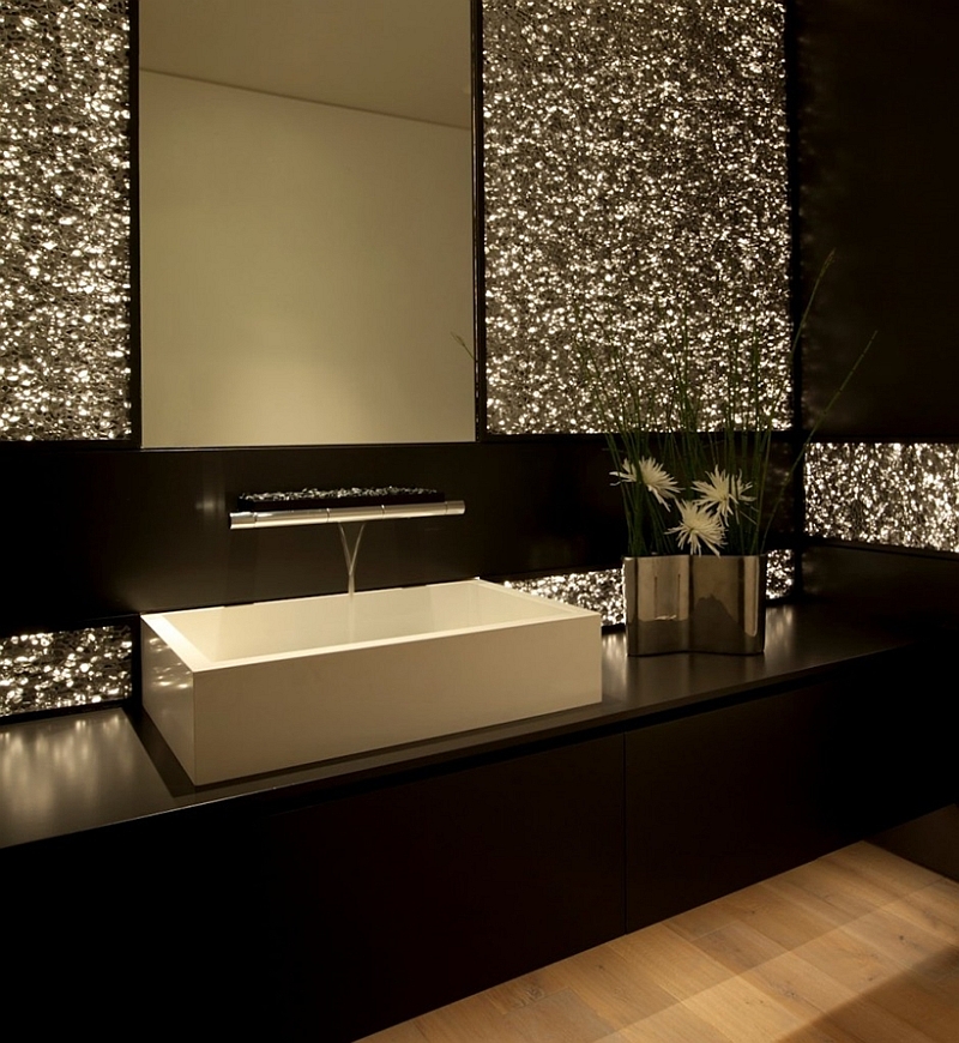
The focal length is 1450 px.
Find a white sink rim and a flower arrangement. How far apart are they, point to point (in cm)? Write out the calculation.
White sink rim: pixel (365, 681), depth ≈ 166.0 cm
Flower arrangement: pixel (694, 458), depth ≈ 217.5 cm
Difference across the image ≈ 53.2 cm
Depth difference = 217.5 - 166.0 = 51.5 cm
Distance = sqrt(difference across the image^2 + depth difference^2) = sqrt(53.2^2 + 51.5^2) = 74.0 cm
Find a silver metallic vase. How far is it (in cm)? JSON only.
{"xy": [695, 604], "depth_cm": 204.4}
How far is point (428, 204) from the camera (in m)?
2.027
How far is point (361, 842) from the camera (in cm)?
161.4
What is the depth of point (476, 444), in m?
2.091
